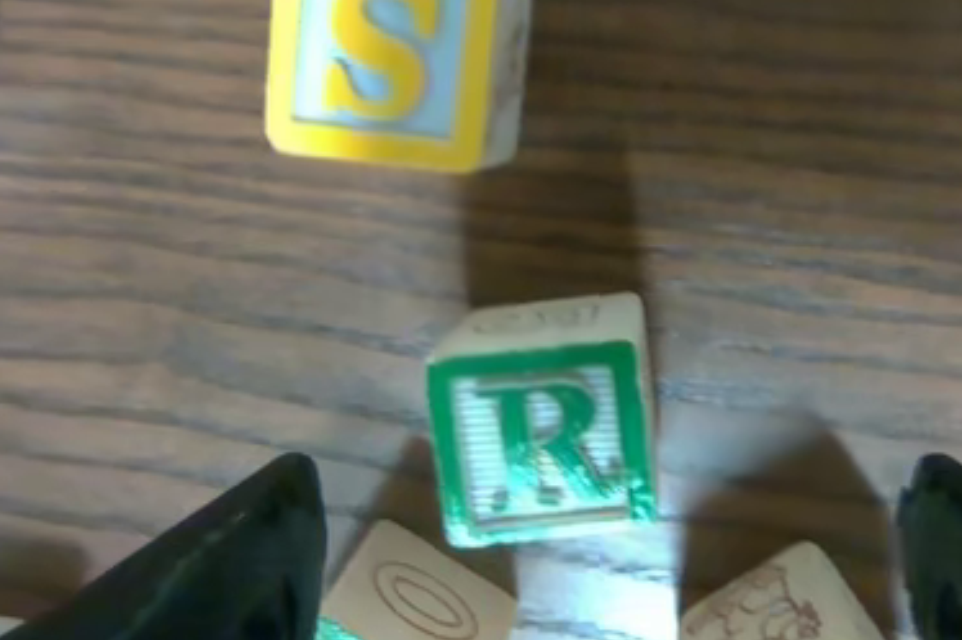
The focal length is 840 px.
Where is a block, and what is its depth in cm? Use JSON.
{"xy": [538, 371], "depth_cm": 11.5}
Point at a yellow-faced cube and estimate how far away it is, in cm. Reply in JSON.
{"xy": [402, 11], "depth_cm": 11.1}
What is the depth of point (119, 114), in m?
0.14
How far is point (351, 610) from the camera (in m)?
0.12
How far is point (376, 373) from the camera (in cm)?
14.7
